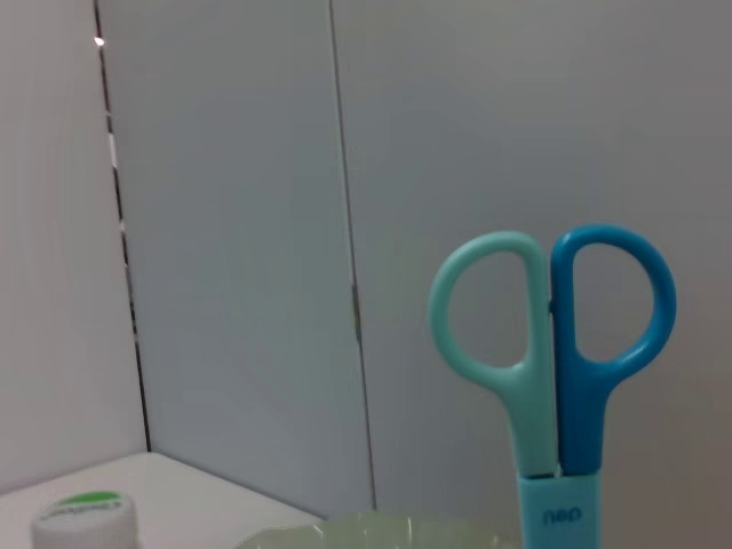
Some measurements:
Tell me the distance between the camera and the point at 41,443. 30.4 inches
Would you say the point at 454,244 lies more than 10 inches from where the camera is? yes
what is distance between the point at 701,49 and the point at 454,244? 7.3 inches
